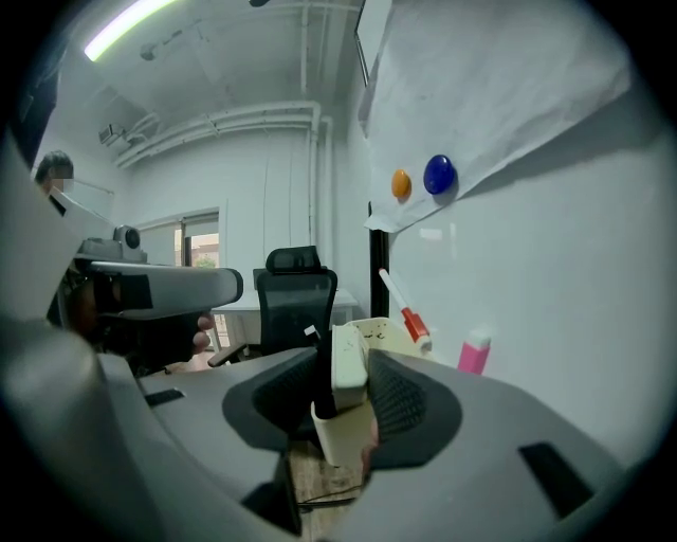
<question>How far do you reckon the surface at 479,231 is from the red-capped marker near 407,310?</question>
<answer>around 101 mm</answer>
